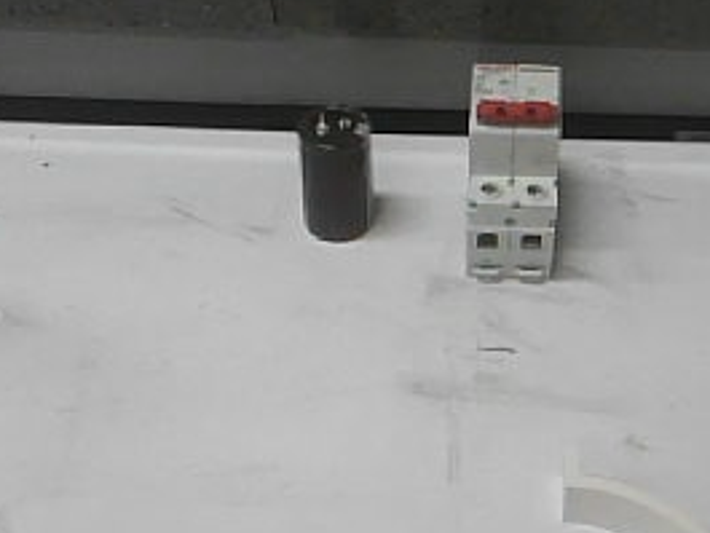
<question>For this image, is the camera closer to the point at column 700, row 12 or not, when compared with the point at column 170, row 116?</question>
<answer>yep</answer>
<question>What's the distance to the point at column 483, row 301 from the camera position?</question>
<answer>52.6 centimetres</answer>
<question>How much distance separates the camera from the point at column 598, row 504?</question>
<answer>44.2 centimetres</answer>
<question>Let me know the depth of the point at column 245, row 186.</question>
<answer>58.5 centimetres</answer>
